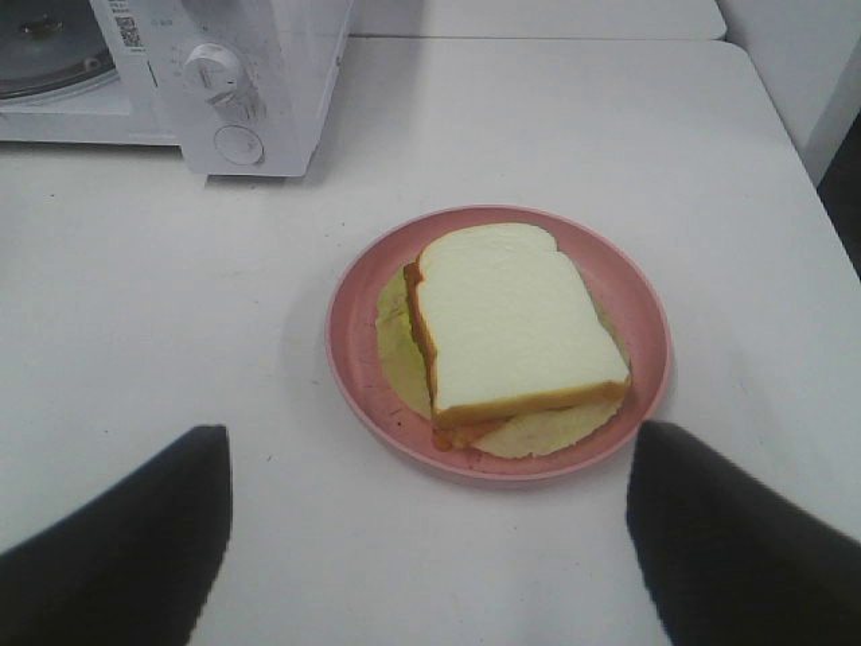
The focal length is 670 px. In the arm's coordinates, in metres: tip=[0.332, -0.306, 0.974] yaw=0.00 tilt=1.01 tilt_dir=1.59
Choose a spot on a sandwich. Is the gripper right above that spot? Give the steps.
Sandwich: at (511, 325)
Where the gripper would land: below the picture
Error right in the picture ≈ 0.048 m
Error up in the picture ≈ 0.170 m
Picture right, in the arm's axes = (cos(yaw), sin(yaw)) = (cos(0.00), sin(0.00)) = (1.000, 0.000)
Picture up, in the arm's axes = (-sin(yaw), cos(yaw)) = (0.000, 1.000)
Move = error right · picture right + error up · picture up = 0.048 · (1.000, 0.000) + 0.170 · (0.000, 1.000) = (0.048, 0.170) m
New position = tip + move = (0.332, -0.306) + (0.048, 0.170) = (0.380, -0.136) m
Distance to move = √(0.048² + 0.170²) = 0.177 m
Lined up (within 0.02 m)? 0.177 ≥ 0.02, so no
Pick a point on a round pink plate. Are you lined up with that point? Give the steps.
Round pink plate: at (361, 353)
Where the gripper would land: below the picture
Error right in the picture ≈ -0.042 m
Error up in the picture ≈ 0.180 m
Picture right, in the arm's axes = (cos(yaw), sin(yaw)) = (cos(0.00), sin(0.00)) = (1.000, 0.000)
Picture up, in the arm's axes = (-sin(yaw), cos(yaw)) = (0.000, 1.000)
Move = error right · picture right + error up · picture up = -0.042 · (1.000, 0.000) + 0.180 · (0.000, 1.000) = (-0.042, 0.180) m
New position = tip + move = (0.332, -0.306) + (-0.042, 0.180) = (0.290, -0.126) m
Distance to move = √((-0.042)² + 0.180²) = 0.185 m
Lined up (within 0.02 m)? 0.185 ≥ 0.02, so no
